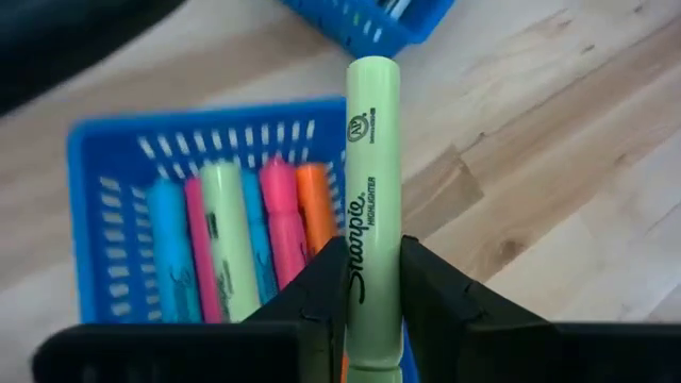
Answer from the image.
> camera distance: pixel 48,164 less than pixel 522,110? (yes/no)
yes
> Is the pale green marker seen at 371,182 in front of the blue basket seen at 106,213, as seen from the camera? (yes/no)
yes
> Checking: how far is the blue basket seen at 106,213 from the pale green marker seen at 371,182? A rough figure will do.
0.11 m
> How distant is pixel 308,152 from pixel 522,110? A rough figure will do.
0.17 m
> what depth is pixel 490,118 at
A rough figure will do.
0.24 m
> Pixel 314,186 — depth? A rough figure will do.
0.17 m
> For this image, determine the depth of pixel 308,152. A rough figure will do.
0.17 m
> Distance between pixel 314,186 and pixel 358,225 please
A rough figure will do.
0.07 m
